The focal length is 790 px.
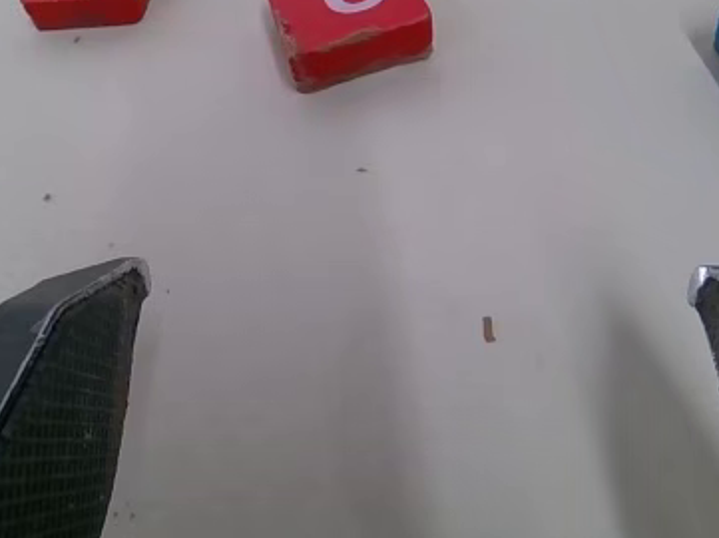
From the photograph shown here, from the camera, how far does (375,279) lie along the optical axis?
0.436 feet

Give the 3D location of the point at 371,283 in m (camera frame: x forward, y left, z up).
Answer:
(0.132, -0.002, -0.002)

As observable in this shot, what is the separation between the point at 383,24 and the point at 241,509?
0.097 meters

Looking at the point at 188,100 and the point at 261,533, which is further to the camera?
the point at 188,100

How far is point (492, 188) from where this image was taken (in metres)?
0.142

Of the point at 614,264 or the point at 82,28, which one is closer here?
the point at 614,264

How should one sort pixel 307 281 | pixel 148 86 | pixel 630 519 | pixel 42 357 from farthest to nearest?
pixel 148 86, pixel 307 281, pixel 630 519, pixel 42 357

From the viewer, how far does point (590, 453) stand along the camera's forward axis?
11.2 cm

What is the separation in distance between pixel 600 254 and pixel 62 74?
125mm

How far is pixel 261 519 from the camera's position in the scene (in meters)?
0.109

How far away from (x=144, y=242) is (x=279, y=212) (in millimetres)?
26

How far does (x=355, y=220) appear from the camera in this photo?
5.55 inches

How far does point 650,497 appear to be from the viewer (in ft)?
0.353

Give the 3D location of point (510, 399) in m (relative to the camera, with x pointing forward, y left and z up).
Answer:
(0.118, -0.022, -0.019)

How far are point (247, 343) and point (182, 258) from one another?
0.023 m

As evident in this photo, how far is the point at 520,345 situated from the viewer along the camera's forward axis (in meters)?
0.123

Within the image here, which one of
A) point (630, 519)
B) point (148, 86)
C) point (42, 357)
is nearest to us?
point (42, 357)

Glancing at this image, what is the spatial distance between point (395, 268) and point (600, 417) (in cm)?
4.0

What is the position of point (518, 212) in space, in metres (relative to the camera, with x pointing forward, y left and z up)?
(0.138, -0.027, 0.010)

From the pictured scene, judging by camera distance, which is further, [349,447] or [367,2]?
[367,2]

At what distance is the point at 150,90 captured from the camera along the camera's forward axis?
0.557 ft

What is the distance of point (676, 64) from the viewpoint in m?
0.156
